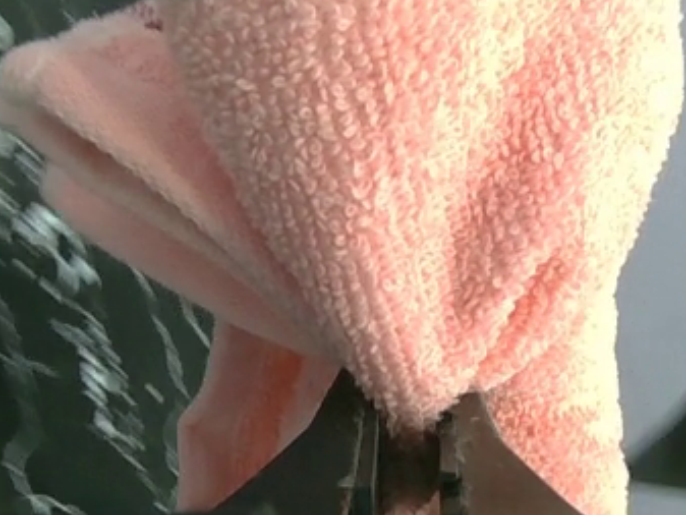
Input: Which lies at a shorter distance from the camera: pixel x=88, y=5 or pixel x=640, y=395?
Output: pixel x=88, y=5
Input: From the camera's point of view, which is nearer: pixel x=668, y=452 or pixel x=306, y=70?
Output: pixel x=306, y=70
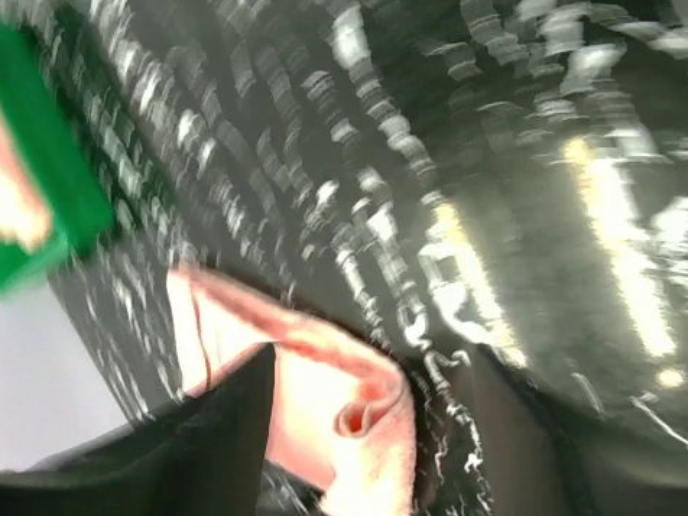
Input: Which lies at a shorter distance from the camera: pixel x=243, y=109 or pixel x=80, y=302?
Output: pixel x=243, y=109
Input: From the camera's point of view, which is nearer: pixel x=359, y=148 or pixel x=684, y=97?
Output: pixel x=684, y=97
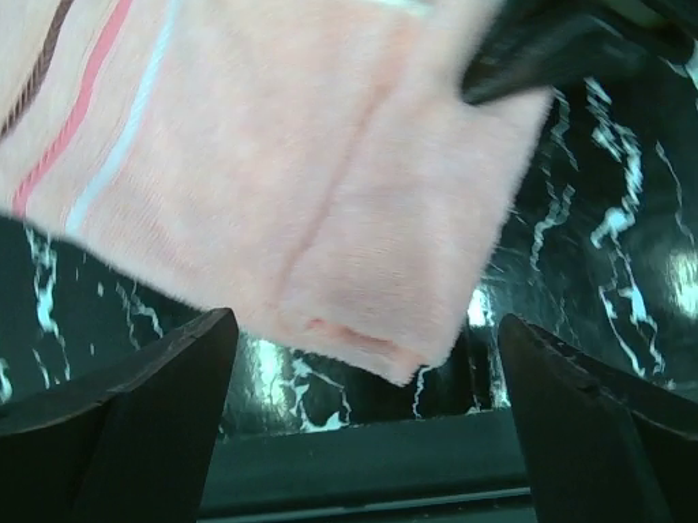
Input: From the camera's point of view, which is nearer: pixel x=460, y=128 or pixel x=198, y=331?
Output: pixel x=198, y=331
